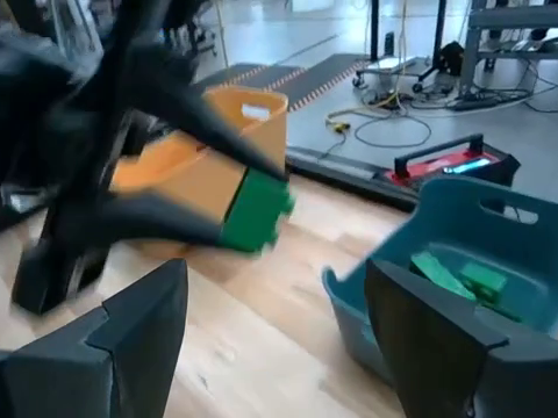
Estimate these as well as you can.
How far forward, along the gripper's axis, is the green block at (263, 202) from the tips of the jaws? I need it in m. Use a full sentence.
Along where the gripper points, the separation between its tips and the green block at (263, 202) is 0.050 meters.

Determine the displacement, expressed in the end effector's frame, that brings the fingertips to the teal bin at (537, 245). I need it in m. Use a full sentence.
The hand-frame displacement from the fingertips to the teal bin at (537, 245) is 0.258 meters right, 0.091 meters down and 0.207 meters forward.

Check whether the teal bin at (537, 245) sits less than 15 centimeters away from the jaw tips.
No.

